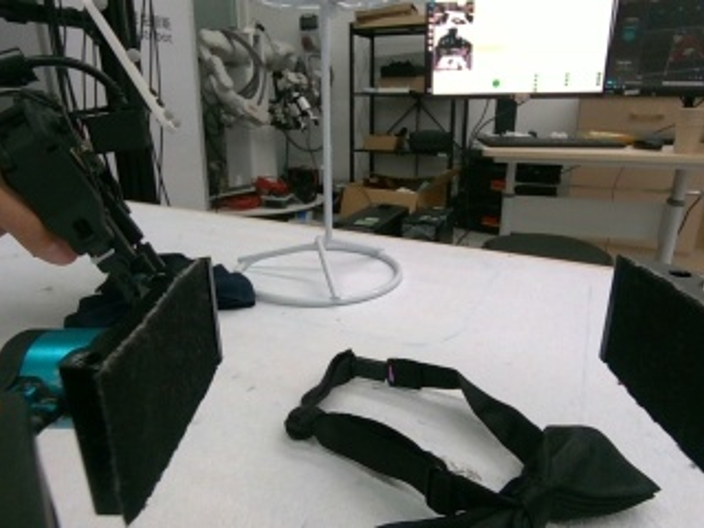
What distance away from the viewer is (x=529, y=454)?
0.177 meters

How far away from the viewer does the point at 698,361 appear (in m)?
0.074

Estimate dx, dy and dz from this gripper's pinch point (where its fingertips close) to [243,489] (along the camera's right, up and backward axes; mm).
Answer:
(-51, -75, -65)

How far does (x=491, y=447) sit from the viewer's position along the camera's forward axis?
0.196 metres

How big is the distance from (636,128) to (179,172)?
7.338 feet

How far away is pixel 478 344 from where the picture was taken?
280 millimetres

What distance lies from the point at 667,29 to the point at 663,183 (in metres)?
0.861

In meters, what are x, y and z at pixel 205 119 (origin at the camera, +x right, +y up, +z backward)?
(-0.922, 0.910, -3.019)

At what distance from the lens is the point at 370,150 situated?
3.204 m

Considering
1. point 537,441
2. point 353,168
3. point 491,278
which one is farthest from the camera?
point 353,168

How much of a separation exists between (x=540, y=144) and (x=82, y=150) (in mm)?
1447

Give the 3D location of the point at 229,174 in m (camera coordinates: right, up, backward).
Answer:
(-0.824, 0.603, -3.239)

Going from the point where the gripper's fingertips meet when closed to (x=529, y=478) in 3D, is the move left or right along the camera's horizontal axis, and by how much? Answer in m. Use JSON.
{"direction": "right", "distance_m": 0.049}

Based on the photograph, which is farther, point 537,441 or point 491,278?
point 491,278

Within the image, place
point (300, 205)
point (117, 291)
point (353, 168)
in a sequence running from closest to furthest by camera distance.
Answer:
point (117, 291), point (300, 205), point (353, 168)

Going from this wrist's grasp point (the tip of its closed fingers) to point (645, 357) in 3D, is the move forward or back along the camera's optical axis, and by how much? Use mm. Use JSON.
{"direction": "back", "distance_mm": 26}

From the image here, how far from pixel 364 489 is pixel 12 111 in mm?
237

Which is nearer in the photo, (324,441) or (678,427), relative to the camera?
(678,427)

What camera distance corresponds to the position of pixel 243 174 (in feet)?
10.512

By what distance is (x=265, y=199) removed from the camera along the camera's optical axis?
10.109ft

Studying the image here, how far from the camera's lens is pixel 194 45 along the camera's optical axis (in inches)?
96.40

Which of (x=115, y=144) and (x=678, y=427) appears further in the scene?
(x=115, y=144)

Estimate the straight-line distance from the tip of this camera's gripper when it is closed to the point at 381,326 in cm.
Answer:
19.4

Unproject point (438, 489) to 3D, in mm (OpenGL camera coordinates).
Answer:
(29, -75, -158)

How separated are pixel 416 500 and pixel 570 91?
1.740m

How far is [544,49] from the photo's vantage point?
1576 mm

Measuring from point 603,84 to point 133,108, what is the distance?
5.609ft
